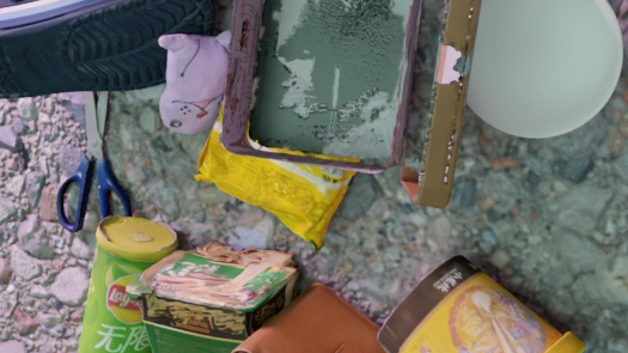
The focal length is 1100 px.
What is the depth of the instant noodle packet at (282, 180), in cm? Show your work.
Edges: (202, 149), (337, 210)
Physical size: about 12.0 cm
Apparent size = sqrt((337 - 202)^2 + (210 - 149)^2) = 148 px
Depth = focal length * physical size / apparent size = 1100 * 12.0 / 148 = 89.2 cm
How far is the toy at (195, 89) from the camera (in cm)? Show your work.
Edges: (194, 34), (194, 134)
Physical size: about 8.1 cm
Apparent size = 134 - 34 = 100 px
Depth = focal length * physical size / apparent size = 1100 * 8.1 / 100 = 89.1 cm
